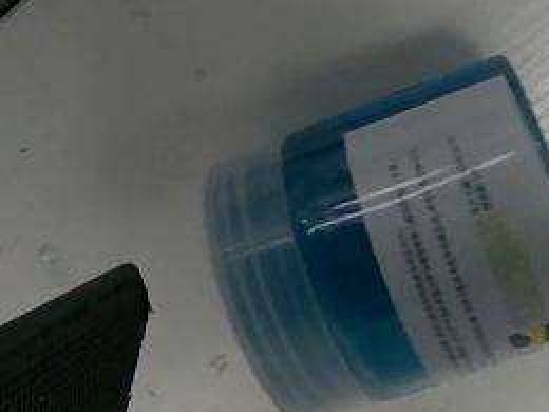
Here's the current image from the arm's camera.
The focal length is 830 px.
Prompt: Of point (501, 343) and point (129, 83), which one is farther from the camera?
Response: Point (129, 83)

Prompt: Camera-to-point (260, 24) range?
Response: ~0.211m

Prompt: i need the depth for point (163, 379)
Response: ~0.243m

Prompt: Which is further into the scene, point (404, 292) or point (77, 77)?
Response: Point (77, 77)

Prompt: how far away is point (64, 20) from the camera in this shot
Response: ~0.220m

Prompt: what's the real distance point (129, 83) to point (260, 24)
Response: ~0.038m

